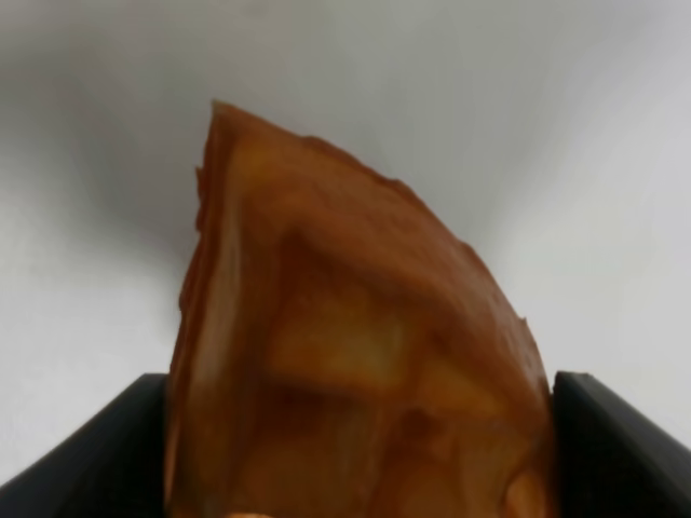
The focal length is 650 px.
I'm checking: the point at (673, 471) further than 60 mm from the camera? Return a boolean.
True
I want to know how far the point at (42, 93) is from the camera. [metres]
The depth is 0.13 m.
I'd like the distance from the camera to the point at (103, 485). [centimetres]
10 cm.
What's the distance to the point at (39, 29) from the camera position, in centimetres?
13 cm from the camera.
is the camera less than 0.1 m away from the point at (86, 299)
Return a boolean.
False
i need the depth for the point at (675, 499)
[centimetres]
9 cm.
